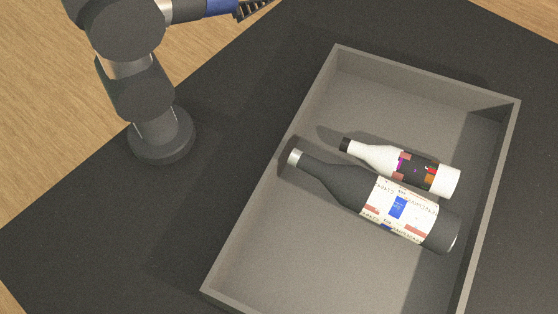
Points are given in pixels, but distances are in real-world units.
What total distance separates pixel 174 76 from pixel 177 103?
0.895 m

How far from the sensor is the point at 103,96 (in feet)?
6.108

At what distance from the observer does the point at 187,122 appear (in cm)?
97.8

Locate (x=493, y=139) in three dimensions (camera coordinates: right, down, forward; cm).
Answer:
(44.9, -3.6, 95.6)

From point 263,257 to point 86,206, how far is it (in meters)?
0.379

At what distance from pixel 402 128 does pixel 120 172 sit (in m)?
0.608

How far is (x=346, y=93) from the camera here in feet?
3.396

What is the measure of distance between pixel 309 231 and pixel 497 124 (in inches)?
18.47

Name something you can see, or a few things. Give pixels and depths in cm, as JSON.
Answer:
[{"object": "bottle", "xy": [384, 202], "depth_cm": 74.7}]

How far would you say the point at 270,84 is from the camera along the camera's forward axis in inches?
41.88

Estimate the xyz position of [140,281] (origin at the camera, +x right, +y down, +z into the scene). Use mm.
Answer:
(-256, 230, 846)

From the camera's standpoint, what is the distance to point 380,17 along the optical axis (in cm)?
115.5

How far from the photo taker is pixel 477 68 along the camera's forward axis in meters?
1.057

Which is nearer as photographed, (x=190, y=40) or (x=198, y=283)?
(x=198, y=283)

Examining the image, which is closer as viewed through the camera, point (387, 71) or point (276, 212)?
point (276, 212)

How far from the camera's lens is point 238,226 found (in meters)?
0.810

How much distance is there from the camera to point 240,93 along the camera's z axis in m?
1.055

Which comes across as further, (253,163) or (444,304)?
(253,163)
